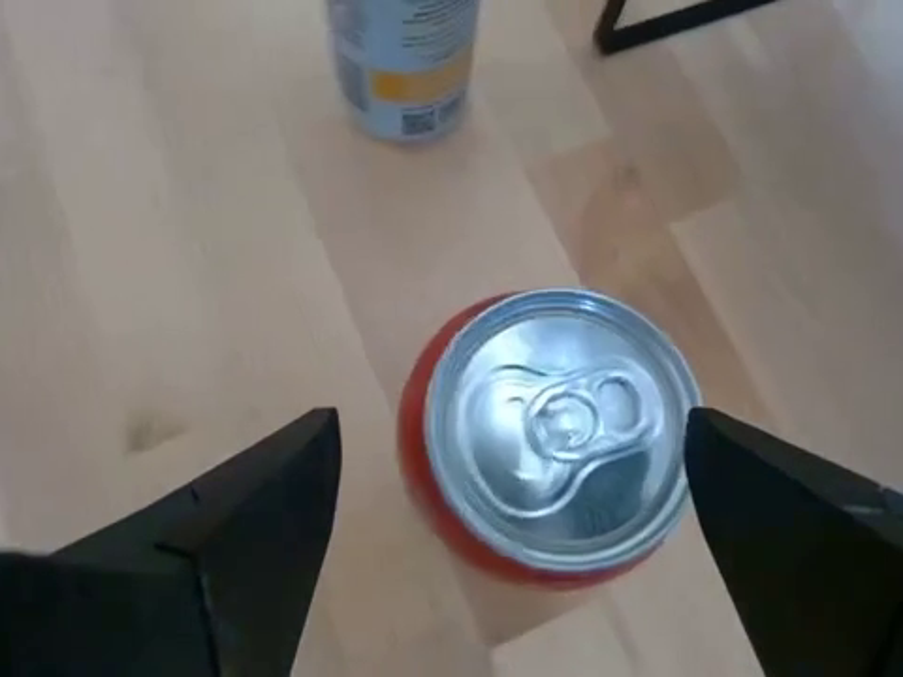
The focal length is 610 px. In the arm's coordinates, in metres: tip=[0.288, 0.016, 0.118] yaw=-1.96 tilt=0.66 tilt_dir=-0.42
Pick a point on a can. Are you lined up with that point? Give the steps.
Can: pixel (552, 393)
Going straight down, the gripper lands at: (512, 444)
Gap right in the picture ≈ 0.008 m
Gap up in the picture ≈ 0.010 m
Picture right, in the arm's axes = (cos(yaw), sin(yaw)) = (cos(-1.96), sin(-1.96)) = (-0.379, -0.925)
Picture up, in the arm's axes = (-sin(yaw), cos(yaw)) = (0.925, -0.379)
Move = gap right * picture right + gap up * picture up = 0.008 * (-0.379, -0.925) + 0.010 * (0.925, -0.379) = (0.006, -0.011) m
New position = tip + move = (0.288, 0.016) + (0.006, -0.011) = (0.294, 0.005) m
Length of the move = sqrt(0.006^2 + (-0.011)^2) = 0.013 m
Lined up (within 0.02 m)? 0.013 < 0.02, so yes
